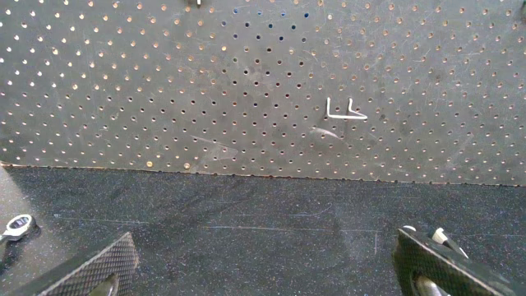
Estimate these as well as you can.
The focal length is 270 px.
> Which half of the photo, left or right, would you crop off to get rid of the part of the pegboard seen at (152, 85)?
[A] right
[B] left
B
> I want a half-size crop that includes the silver wrench seen at (22, 223). Which half do I discard, right or left?
[A] left
[B] right
B
> Would shoving the pegboard seen at (152, 85) leftward bring it closer to the middle of the picture?
[A] no
[B] yes
A
